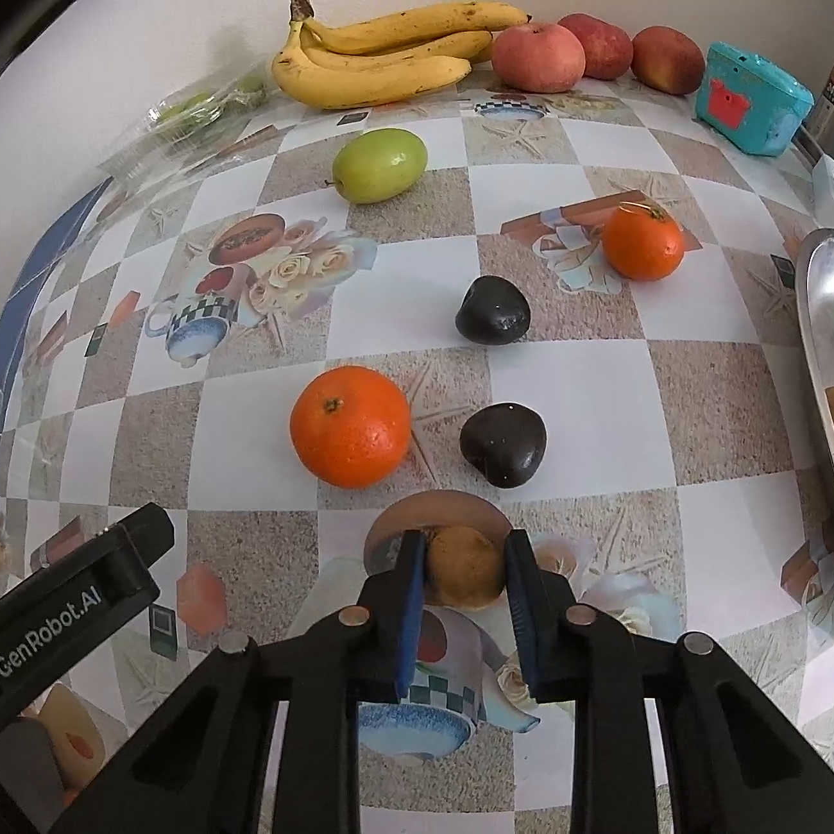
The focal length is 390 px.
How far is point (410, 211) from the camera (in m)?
0.176
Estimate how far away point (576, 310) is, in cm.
15.2
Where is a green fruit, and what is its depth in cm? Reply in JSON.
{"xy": [385, 160], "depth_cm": 15.1}
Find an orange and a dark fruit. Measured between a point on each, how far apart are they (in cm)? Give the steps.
Orange: at (350, 418), depth ≈ 11.1 cm
Dark fruit: at (503, 438), depth ≈ 12.0 cm
Offset across the image ≈ 4.5 cm
Depth offset = 12.0 - 11.1 = 0.9 cm
Distance = √(offset across the image² + depth offset²) = √(4.5² + 0.9²) = 4.6 cm
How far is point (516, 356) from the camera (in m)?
0.148
